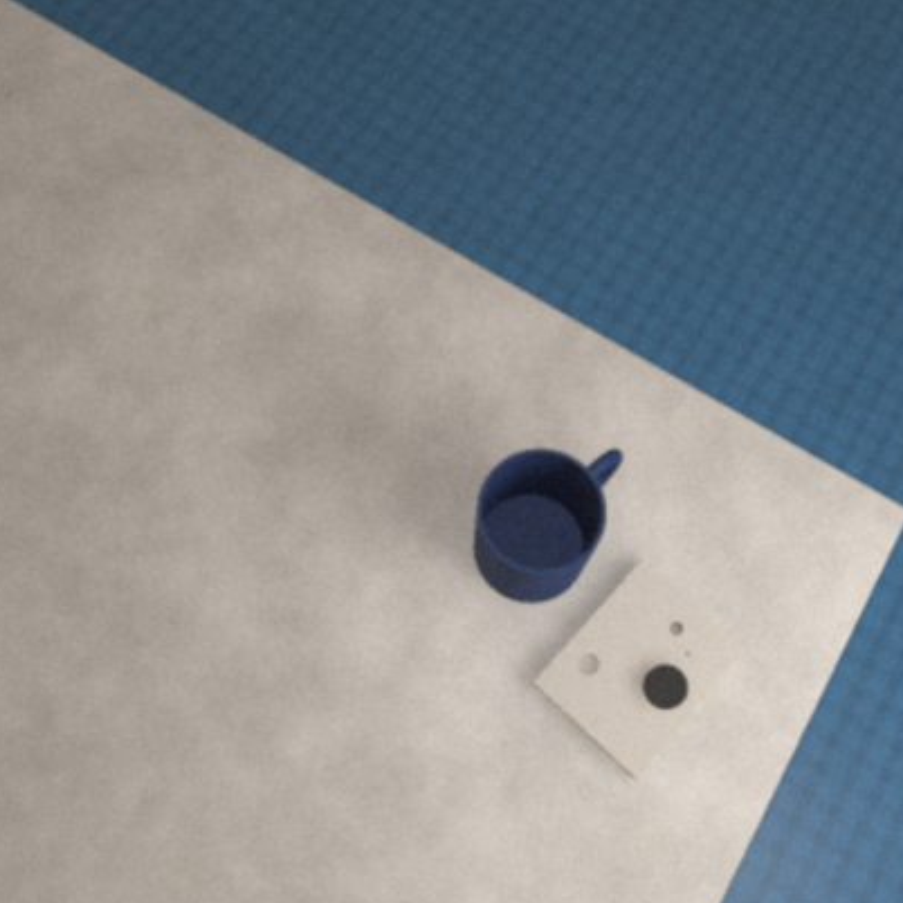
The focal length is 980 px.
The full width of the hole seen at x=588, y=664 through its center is 0.015 m.
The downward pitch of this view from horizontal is 71°.
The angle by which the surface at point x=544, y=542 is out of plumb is 90°.
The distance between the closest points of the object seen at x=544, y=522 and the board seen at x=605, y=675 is 0.024 m.
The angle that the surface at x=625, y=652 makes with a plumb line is 90°.
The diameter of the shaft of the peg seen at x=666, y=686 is 0.030 m.
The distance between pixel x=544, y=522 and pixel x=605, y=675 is 0.114 m.
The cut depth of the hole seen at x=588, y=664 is 0.005 m.
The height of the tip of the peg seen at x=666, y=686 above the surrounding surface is 0.006 m.
